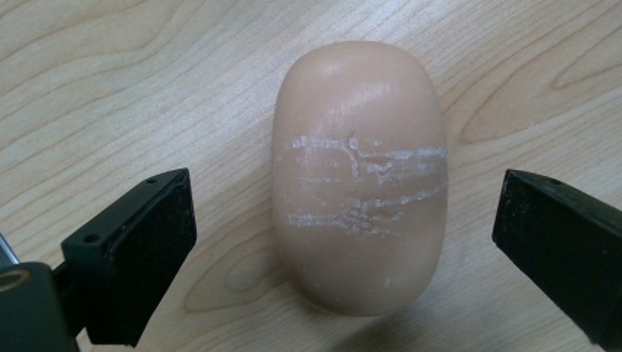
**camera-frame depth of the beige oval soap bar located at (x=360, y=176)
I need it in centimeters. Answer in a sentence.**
Seen from the camera, the beige oval soap bar located at (x=360, y=176) lies at a depth of 9.6 cm.

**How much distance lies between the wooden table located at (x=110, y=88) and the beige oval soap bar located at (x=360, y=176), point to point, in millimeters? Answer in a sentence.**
The direct distance between the wooden table located at (x=110, y=88) and the beige oval soap bar located at (x=360, y=176) works out to 101 mm.

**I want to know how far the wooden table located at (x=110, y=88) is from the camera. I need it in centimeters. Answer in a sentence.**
The wooden table located at (x=110, y=88) has a depth from the camera of 12.1 cm.

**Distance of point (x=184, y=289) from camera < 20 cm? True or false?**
true

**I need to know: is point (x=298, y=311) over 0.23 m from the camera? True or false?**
false

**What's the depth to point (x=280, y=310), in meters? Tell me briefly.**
Looking through the camera, point (x=280, y=310) is about 0.127 m away.

